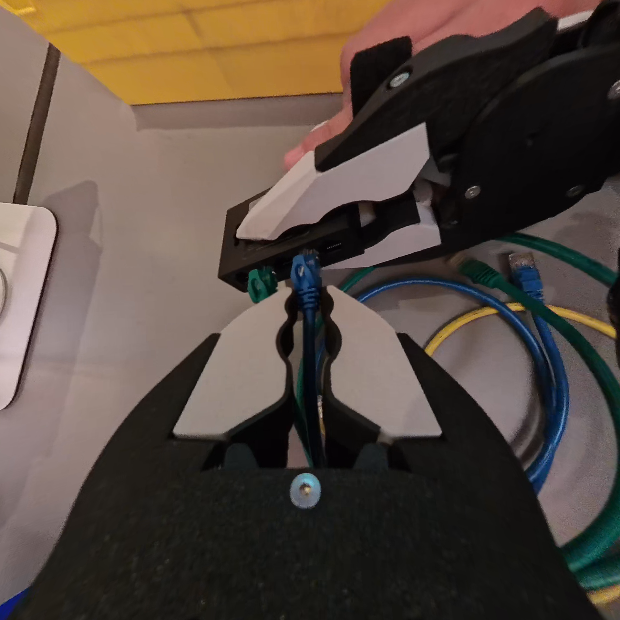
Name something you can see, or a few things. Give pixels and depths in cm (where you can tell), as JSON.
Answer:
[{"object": "free green plug", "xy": [476, 271], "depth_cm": 17.7}, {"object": "switch", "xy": [255, 249], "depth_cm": 14.3}, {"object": "blue cord", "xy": [309, 335]}]

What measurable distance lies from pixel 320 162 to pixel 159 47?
22.6 cm

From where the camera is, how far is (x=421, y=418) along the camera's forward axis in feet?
0.217

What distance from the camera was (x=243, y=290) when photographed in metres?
0.160

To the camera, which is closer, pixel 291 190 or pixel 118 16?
pixel 291 190

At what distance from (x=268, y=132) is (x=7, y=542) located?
1.563ft

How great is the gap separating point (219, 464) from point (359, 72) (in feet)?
0.438

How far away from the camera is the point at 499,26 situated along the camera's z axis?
0.087 m

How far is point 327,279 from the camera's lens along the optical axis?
21.9 cm

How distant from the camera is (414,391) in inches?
2.87

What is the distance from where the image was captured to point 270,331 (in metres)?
0.095

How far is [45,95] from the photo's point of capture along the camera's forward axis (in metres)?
0.312

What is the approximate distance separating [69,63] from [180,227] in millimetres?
271

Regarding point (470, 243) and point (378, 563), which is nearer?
point (378, 563)

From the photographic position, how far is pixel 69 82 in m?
0.306

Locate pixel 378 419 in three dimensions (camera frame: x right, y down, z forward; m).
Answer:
(0.017, 0.028, 0.066)

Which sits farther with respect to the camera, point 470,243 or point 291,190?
point 470,243

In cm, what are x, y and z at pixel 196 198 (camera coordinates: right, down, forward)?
(-11.1, -10.9, 25.4)
